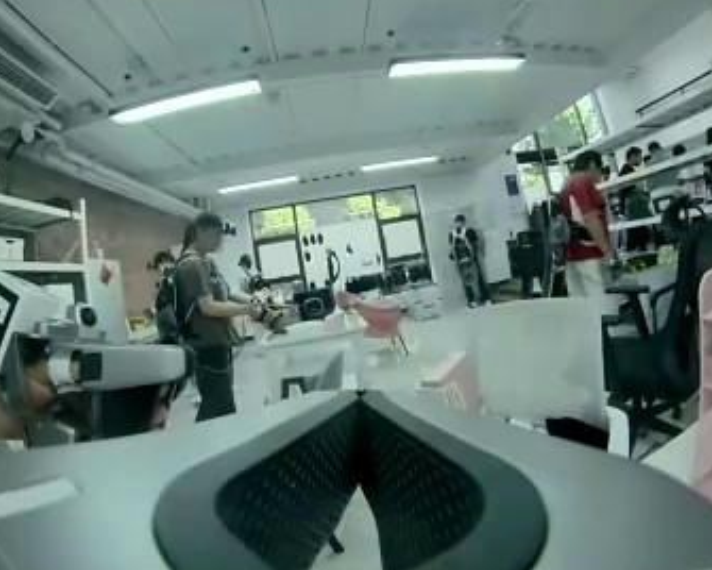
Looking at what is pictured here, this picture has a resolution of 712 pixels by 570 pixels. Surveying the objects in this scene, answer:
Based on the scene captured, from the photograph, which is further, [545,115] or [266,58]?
[545,115]

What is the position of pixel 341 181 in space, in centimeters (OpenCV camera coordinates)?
(-23.6, -158.5, 475.7)

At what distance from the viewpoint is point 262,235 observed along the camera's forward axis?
4708mm

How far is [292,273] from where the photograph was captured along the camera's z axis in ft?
15.775

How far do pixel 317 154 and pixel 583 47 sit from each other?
3.437m

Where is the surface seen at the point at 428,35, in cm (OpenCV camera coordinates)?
(59.7, -204.6, 212.5)

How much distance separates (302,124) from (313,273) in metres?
2.175

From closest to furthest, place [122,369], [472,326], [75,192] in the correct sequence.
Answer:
1. [122,369]
2. [472,326]
3. [75,192]

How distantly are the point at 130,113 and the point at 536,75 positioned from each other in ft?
13.210

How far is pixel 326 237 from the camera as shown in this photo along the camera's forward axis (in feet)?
15.663

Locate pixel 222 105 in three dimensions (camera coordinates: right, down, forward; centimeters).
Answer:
(-134.6, -173.5, 272.4)

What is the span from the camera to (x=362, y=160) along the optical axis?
440.5 centimetres

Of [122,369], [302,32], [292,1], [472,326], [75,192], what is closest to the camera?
[122,369]

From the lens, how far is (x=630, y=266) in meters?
2.082

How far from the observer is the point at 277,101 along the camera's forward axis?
9.409ft

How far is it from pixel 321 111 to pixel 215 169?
5.796 feet

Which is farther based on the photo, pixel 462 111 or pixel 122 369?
pixel 462 111

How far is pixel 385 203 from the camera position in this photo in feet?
16.097

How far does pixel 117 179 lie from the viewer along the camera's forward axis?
10.031 feet

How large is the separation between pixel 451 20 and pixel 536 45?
1075mm

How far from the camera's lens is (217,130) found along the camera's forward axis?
127.50 inches

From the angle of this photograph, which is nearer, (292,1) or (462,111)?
(292,1)

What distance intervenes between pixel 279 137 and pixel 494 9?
2838 millimetres
